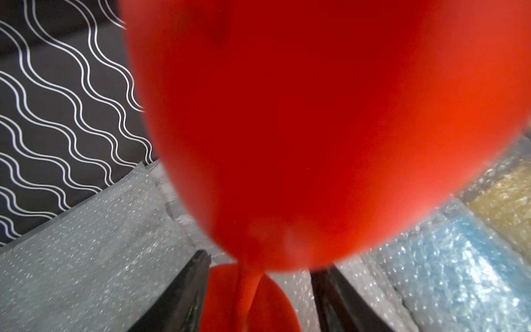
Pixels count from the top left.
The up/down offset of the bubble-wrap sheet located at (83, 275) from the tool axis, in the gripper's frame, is 0.166 m down.
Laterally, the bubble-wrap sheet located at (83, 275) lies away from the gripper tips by 0.248 m to the left.
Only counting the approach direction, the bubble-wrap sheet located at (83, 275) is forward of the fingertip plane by 0.099 m.
